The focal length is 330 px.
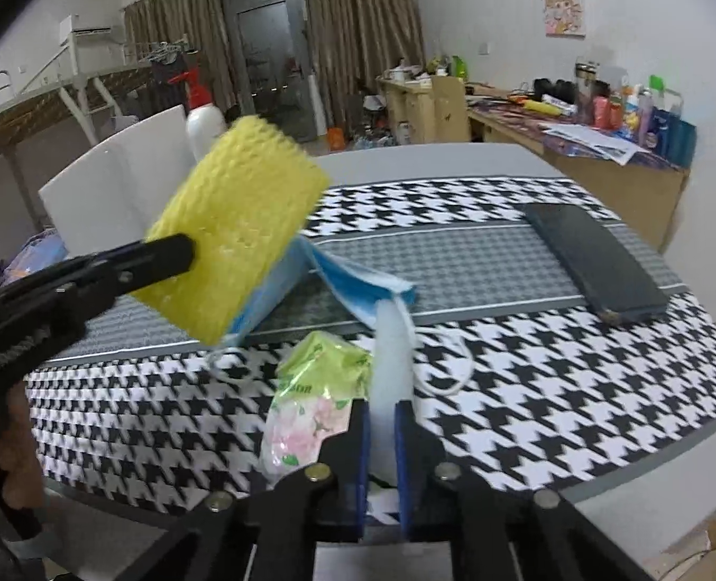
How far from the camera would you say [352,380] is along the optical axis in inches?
5.96

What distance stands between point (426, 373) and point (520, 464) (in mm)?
72

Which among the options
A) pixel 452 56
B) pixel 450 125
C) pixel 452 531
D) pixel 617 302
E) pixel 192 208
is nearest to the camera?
pixel 452 531

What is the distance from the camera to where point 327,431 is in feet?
0.437

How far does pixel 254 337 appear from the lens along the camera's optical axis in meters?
0.212

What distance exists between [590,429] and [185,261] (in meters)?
0.218

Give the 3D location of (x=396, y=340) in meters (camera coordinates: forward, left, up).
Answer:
(0.168, -0.020, -0.026)

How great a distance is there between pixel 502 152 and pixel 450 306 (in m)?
0.387

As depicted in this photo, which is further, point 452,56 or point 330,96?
point 330,96

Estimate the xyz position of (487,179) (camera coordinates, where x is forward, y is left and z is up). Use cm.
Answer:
(36.9, -15.9, 14.3)

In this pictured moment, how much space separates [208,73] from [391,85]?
2.159 m

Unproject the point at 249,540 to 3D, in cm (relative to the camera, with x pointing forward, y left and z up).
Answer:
(6.0, 2.9, -6.2)

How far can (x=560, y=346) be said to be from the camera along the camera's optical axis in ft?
0.555

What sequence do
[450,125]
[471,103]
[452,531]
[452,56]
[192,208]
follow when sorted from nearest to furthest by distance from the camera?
[452,531]
[192,208]
[471,103]
[450,125]
[452,56]

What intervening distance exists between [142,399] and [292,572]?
0.199 m

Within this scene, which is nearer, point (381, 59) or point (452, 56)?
point (452, 56)

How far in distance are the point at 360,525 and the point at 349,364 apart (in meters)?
0.101

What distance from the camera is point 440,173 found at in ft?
1.300

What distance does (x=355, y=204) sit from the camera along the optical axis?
34.6 cm

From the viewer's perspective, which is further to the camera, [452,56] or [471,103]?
[452,56]

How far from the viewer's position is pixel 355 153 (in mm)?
505

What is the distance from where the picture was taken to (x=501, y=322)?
0.191m

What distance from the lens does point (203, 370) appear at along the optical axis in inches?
7.70
